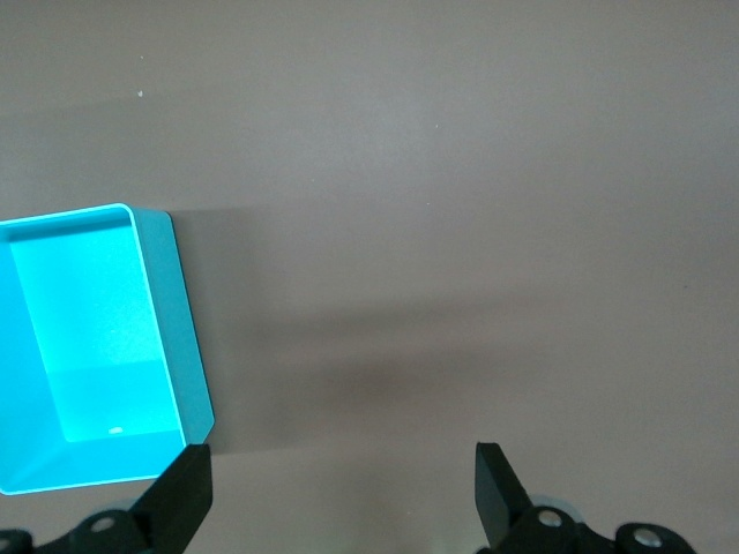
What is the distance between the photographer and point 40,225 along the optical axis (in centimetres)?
54.1

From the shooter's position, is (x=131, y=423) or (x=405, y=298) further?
(x=131, y=423)

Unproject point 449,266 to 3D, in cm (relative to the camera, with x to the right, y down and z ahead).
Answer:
(9.8, -2.0, 57.4)

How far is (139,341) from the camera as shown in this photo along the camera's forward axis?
60.6 centimetres

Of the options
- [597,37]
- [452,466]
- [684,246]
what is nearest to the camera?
[597,37]

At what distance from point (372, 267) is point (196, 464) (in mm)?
449

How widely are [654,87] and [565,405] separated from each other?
41.2 centimetres

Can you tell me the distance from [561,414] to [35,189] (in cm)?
75.7

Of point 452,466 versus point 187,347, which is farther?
point 452,466

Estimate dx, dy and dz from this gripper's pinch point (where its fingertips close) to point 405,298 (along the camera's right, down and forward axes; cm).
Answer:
(5.3, -4.1, 41.9)

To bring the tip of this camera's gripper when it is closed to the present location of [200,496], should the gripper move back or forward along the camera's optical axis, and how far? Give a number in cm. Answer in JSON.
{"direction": "back", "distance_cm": 2.3}

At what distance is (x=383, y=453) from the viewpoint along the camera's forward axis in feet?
2.05

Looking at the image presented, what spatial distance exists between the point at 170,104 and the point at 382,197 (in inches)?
11.29

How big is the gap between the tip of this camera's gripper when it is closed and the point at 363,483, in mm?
521

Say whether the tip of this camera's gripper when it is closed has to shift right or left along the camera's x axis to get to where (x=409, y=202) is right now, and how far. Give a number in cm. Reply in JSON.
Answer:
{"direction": "right", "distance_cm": 5.6}

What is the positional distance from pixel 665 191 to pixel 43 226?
77.4 centimetres

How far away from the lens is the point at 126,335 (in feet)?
1.99

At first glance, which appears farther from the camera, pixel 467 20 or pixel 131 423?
pixel 131 423

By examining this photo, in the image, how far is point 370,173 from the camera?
1.824 feet

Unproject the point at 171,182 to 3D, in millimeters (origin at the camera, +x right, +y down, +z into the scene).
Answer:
(-257, -126, 567)

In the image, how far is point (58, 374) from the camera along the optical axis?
0.62 metres

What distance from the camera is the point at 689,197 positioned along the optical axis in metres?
0.55

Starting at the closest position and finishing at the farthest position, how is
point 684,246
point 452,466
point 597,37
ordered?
point 597,37, point 684,246, point 452,466

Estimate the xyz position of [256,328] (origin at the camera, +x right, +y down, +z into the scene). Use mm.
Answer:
(-155, 62, 598)

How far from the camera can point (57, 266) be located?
0.59 meters

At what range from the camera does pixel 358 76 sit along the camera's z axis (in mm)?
536

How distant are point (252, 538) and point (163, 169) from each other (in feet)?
1.77
